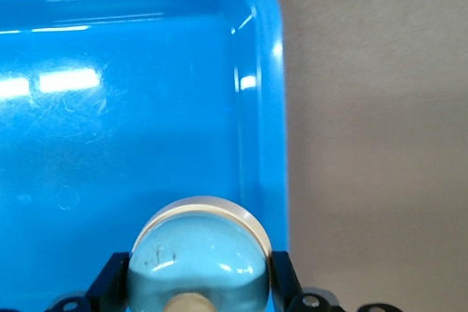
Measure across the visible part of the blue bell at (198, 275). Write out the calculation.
True span ≈ 5.6 cm
Edge pixels: (127, 275), (270, 275)
Span in pixels = 270 - 127 = 143 px
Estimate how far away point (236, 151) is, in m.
0.214
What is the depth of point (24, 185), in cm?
22.5
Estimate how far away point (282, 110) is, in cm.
18.3
